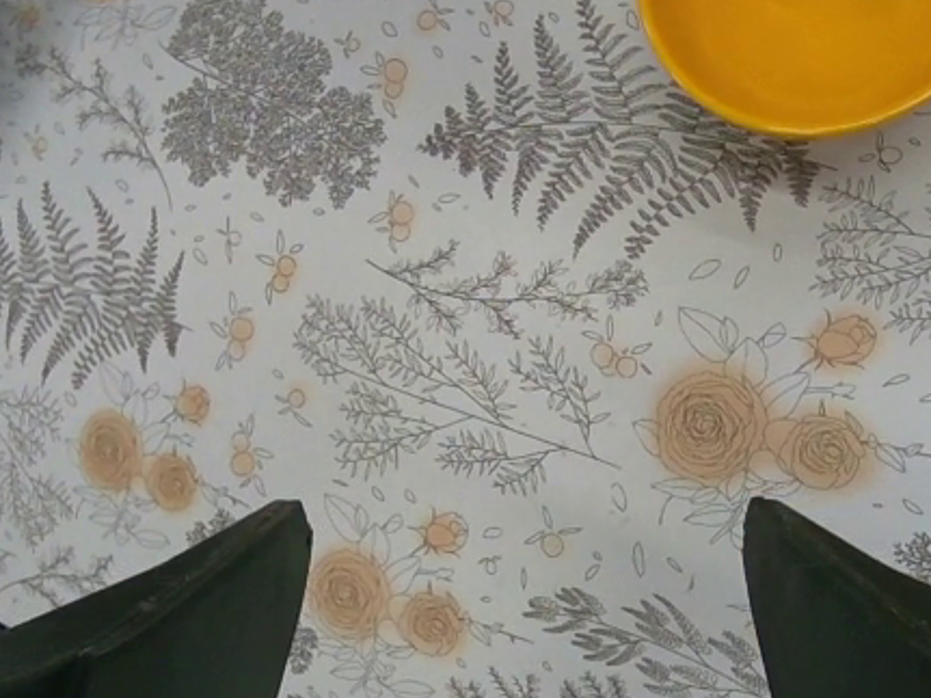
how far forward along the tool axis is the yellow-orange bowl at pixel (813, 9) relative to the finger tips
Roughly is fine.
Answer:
roughly 20 cm
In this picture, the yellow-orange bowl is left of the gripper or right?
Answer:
right
